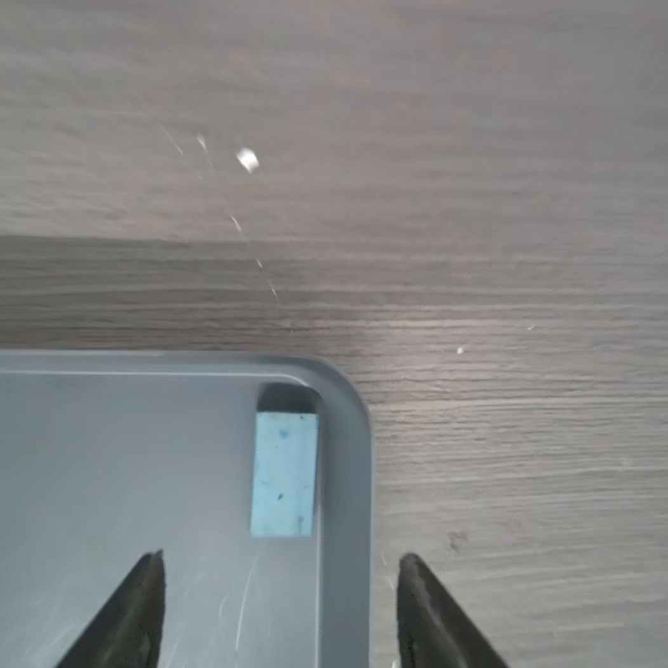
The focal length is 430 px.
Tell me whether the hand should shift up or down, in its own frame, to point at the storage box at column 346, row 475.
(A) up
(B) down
(B)
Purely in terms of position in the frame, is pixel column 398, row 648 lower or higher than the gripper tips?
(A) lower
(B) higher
(A)
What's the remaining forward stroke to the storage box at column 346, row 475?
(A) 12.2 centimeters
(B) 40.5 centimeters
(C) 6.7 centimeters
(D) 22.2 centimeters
(C)
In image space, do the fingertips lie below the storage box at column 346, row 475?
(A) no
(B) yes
(B)
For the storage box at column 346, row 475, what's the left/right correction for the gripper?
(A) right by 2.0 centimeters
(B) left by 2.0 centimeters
(A)
